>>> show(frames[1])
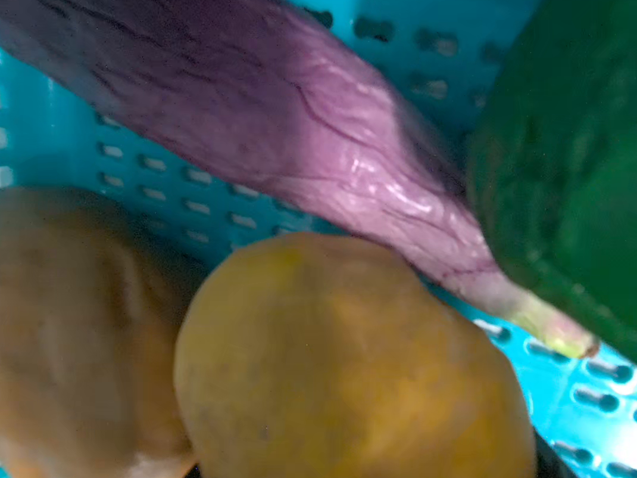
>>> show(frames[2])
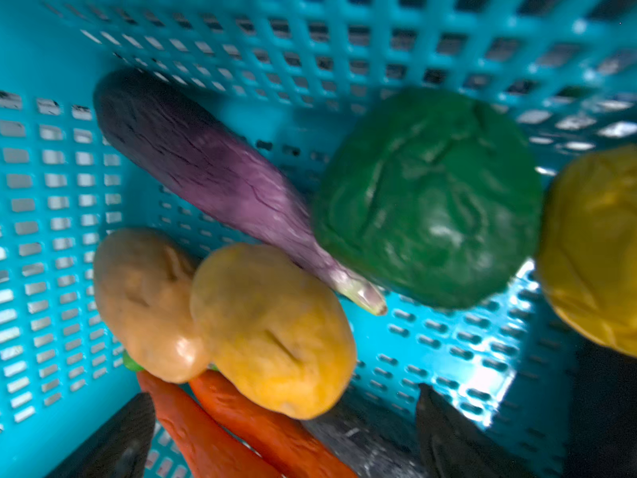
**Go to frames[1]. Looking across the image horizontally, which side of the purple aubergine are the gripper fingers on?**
right

